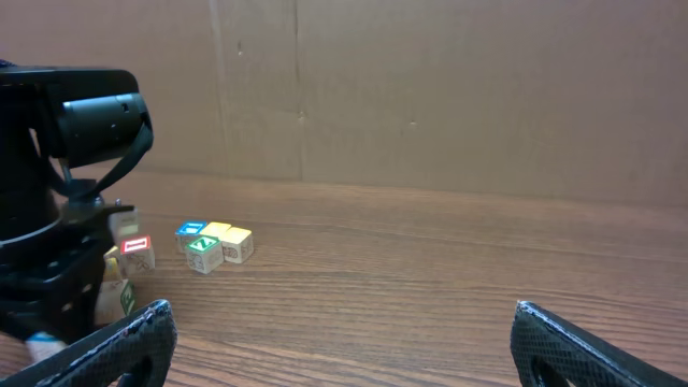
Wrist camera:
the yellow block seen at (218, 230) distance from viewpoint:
432 millimetres
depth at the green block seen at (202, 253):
395 millimetres
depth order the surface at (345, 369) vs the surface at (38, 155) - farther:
the surface at (345, 369)
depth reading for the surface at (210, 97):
614 millimetres
